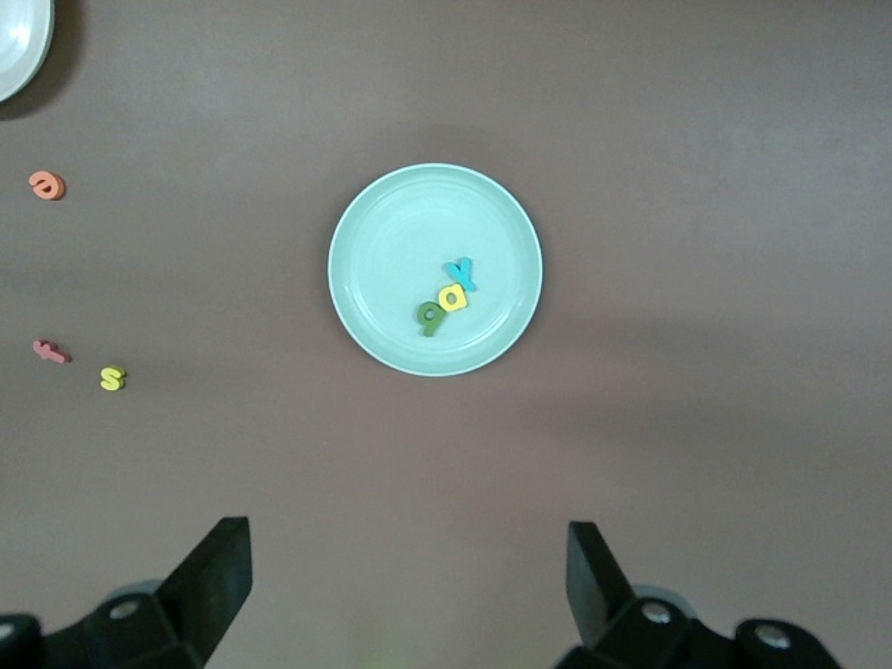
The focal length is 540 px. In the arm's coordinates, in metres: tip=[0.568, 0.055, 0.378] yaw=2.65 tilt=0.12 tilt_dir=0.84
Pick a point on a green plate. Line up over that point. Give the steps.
Green plate: at (375, 266)
Spot straight below the gripper: (444, 310)
Offset right in the picture ≈ -0.065 m
Offset up in the picture ≈ 0.043 m
Picture right, in the arm's axes = (cos(yaw), sin(yaw)) = (cos(2.65), sin(2.65)) = (-0.882, 0.472)
Picture up, in the arm's axes = (-sin(yaw), cos(yaw)) = (-0.472, -0.882)
Move = offset right * picture right + offset up * picture up = -0.065 * (-0.882, 0.472) + 0.043 * (-0.472, -0.882) = (0.037, -0.069) m
Target = tip + move = (0.568, 0.055) + (0.037, -0.069) = (0.605, -0.014) m
Length of the move = sqrt(0.037^2 + (-0.069)^2) = 0.078 m
Already lined up (within 0.02 m)? 0.078 >= 0.02, so no
